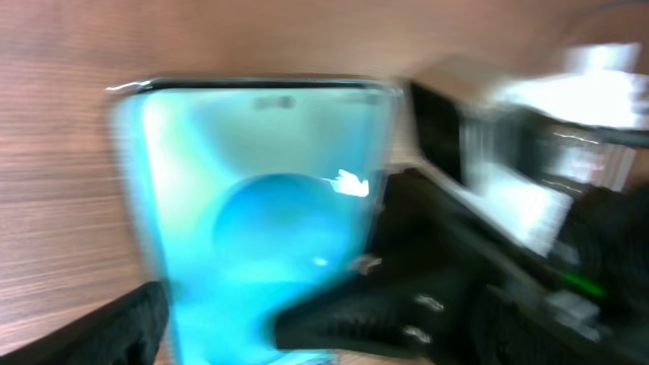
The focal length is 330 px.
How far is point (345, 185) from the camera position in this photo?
0.334 feet

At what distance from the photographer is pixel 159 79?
172mm

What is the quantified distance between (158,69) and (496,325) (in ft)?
0.603

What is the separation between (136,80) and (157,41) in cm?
2.3

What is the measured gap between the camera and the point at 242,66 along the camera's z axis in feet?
0.631

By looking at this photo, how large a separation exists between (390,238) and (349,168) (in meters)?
0.055

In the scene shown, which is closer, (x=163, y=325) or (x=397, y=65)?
(x=163, y=325)

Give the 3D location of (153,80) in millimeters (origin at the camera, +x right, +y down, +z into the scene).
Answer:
(-89, -54, 170)

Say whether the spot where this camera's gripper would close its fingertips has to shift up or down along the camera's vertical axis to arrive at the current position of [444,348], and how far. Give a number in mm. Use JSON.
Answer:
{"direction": "down", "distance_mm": 37}

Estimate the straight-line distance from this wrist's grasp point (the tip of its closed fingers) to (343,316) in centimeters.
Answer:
3.3

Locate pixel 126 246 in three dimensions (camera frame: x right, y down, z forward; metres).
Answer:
(-0.115, 0.037, 0.188)

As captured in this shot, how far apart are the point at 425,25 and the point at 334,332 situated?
0.234 meters

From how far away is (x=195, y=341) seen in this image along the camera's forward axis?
11.3 cm

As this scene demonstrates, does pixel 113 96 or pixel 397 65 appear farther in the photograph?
pixel 397 65

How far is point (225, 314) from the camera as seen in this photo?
0.110 m

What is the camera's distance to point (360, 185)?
104 mm

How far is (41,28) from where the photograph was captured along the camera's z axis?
14.2 cm

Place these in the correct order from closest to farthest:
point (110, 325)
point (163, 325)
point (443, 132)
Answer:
1. point (110, 325)
2. point (163, 325)
3. point (443, 132)

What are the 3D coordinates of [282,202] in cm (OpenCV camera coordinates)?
(-1.3, 0.6, 9.8)

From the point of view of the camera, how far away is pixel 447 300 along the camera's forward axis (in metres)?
0.127

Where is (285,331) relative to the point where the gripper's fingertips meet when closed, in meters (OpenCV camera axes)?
(-0.014, 0.021, 0.026)

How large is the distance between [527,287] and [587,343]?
6.4 centimetres

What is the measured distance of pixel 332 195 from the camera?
102mm

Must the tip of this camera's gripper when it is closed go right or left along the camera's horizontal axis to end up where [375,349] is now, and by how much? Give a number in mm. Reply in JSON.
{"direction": "right", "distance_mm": 22}

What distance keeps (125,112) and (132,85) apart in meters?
0.014

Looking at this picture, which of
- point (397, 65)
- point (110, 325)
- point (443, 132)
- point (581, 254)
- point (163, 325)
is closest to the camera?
point (110, 325)

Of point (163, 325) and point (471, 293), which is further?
point (471, 293)
